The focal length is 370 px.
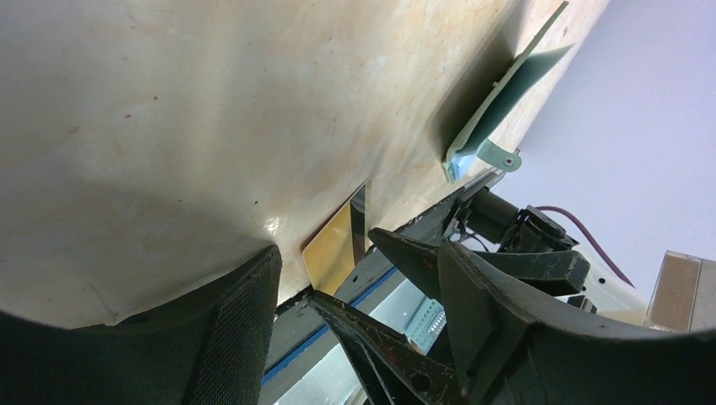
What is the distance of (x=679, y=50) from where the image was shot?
0.592 meters

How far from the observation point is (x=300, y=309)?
0.214 meters

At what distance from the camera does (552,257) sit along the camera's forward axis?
18.1cm

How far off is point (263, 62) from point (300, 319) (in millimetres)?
173

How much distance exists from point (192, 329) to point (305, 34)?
75mm

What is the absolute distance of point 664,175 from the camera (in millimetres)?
638

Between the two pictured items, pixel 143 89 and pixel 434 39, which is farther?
pixel 434 39

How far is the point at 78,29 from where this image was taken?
0.183 ft

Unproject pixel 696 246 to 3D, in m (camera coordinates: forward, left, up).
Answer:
(0.636, -0.586, -0.078)

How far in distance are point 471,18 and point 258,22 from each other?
5.21 inches

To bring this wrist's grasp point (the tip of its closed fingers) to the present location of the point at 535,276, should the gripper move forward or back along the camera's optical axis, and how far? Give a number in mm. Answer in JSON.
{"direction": "forward", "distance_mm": 27}

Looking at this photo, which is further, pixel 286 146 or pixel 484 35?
pixel 484 35

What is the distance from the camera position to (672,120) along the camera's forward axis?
2.021 feet

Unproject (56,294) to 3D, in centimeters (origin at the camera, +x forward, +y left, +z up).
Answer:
(7.9, 6.7, -2.0)

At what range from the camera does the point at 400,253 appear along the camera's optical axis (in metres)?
0.227

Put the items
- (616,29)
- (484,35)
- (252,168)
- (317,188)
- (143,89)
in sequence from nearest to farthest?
(143,89)
(252,168)
(317,188)
(484,35)
(616,29)

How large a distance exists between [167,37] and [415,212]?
0.270 metres

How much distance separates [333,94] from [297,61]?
0.024 metres

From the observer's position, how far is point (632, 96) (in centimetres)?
63.8

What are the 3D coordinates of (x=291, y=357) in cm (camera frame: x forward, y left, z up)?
(24.1, 4.8, -10.3)

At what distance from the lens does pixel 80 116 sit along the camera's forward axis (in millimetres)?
63

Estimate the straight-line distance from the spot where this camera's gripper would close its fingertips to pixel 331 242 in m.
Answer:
0.049

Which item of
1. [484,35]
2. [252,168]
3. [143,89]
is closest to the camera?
[143,89]

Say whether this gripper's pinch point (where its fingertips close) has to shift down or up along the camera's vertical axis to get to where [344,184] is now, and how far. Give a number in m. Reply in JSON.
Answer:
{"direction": "up", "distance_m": 0.028}

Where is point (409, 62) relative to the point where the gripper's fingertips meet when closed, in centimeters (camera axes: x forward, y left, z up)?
(0.2, -1.9, 7.7)

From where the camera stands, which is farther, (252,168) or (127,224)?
(252,168)

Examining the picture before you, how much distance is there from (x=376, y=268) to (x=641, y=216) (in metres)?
0.621
